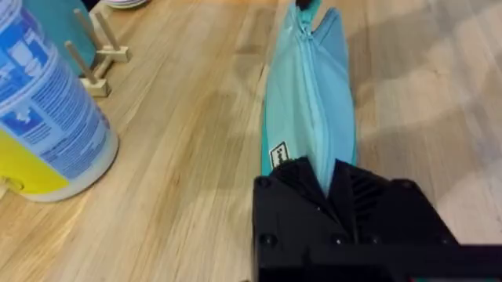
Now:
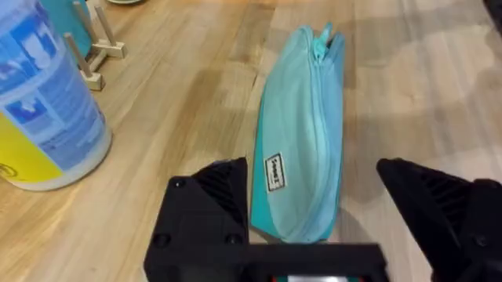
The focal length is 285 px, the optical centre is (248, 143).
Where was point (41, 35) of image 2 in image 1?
[29, 42]
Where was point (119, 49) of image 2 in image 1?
[123, 54]
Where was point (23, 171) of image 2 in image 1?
[29, 184]
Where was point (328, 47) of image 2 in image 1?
moved
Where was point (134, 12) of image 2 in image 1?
[138, 15]
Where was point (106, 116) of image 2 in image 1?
[111, 121]
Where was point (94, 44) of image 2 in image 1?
[98, 51]
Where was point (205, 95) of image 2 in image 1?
[211, 91]
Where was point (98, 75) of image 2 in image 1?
[103, 81]
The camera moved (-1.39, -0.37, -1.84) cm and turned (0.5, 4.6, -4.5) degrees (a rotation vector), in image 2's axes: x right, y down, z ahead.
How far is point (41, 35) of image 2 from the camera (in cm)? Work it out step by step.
Same point in image 1: (29, 42)
Lens distortion: small
Without the rotation = (29, 42) rotated by (-0.5, -4.6, 4.5) degrees = (0, 19)
Disparity in x = 0 − 41 = -41 px
Pixels from centre = 0 − 248 = -248 px
Depth = (focal length × move right − pixels from centre × move ahead) ÷ disparity = (285 × (-1.39) − (-248) × (-1.84)) ÷ (-41) = (-396.15 − 456.32) ÷ (-41) = -852.47 ÷ (-41) = 20.8 cm
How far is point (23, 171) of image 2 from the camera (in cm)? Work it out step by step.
Same point in image 1: (29, 184)
Lens distortion: small
Without the rotation = (29, 184) rotated by (-0.5, -4.6, 4.5) degrees = (-13, 170)
Disparity in x = -13 − 23 = -36 px
Pixels from centre = -13 − 248 = -261 px
Depth = (focal length × move right − pixels from centre × move ahead) ÷ disparity = (285 × (-1.39) − (-261) × (-1.84)) ÷ (-36) = (-396.15 − 480.24) ÷ (-36) = -876.39 ÷ (-36) = 24.3 cm
